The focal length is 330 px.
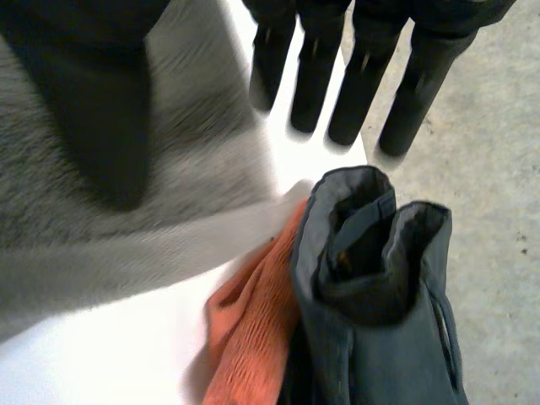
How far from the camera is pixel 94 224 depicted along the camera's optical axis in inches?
5.92

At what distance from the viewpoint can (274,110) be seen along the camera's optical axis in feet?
1.024

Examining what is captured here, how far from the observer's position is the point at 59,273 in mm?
135

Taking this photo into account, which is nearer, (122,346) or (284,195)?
(122,346)

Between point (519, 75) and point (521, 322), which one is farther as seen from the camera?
point (521, 322)

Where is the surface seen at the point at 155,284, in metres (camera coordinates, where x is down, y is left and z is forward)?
(0.045, 0.059, 0.174)

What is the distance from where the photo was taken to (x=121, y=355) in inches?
6.03

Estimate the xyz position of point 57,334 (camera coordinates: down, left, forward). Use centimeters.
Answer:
(5.4, 8.4, 13.2)

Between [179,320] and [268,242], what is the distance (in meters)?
0.104

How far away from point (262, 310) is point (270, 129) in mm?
167

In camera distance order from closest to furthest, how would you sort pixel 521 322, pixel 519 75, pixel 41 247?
pixel 41 247 < pixel 519 75 < pixel 521 322

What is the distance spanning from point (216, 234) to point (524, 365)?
64.5cm

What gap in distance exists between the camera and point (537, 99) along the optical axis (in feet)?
1.479

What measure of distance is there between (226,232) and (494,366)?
63.3 cm

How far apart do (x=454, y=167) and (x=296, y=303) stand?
0.445 m

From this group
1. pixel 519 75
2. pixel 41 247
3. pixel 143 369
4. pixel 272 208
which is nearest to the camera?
pixel 41 247

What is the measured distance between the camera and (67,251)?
13.9 centimetres

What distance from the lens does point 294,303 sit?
0.197 meters

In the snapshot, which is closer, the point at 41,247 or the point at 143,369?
the point at 41,247

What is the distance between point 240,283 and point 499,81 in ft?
1.563

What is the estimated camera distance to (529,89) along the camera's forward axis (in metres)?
0.452

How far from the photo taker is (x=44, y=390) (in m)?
0.125

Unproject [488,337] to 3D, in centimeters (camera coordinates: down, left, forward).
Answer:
(24.3, -39.0, 58.1)
